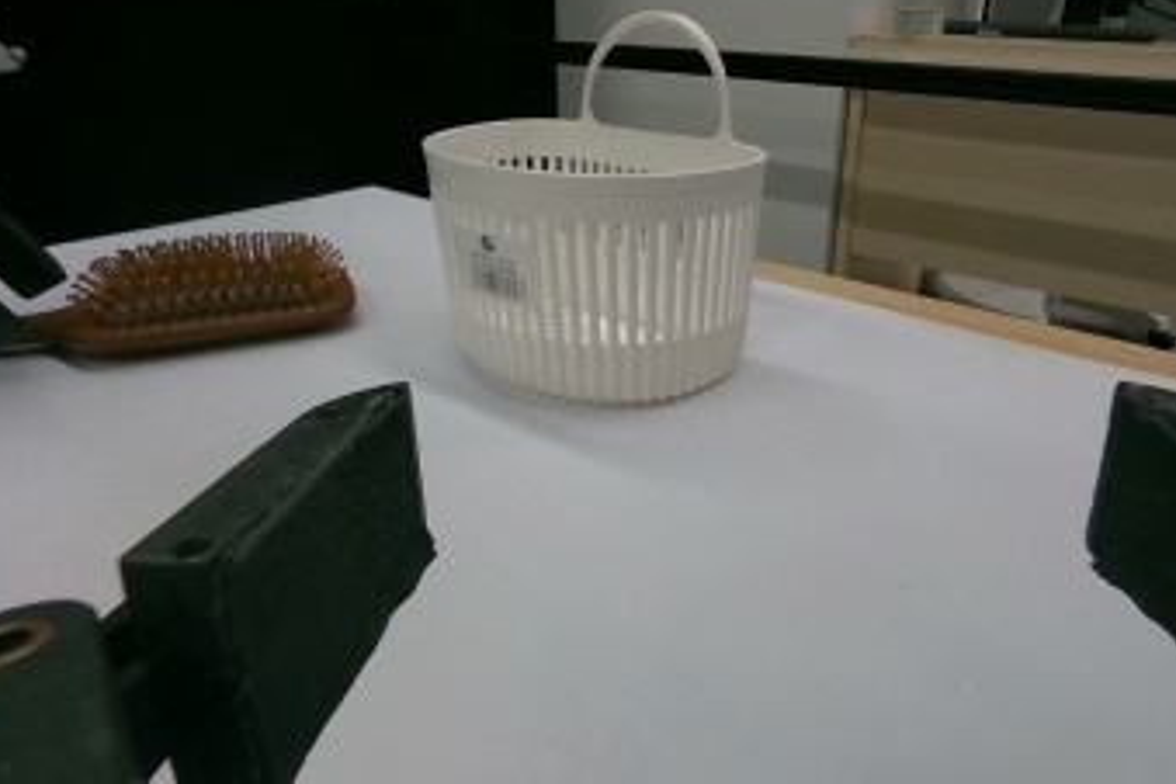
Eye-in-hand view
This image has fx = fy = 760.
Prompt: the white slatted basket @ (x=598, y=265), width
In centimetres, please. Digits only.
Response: 13.8

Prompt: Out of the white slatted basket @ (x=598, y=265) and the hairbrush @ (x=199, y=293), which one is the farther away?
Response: hairbrush

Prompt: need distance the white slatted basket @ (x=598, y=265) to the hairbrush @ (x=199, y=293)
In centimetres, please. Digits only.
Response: 22.8

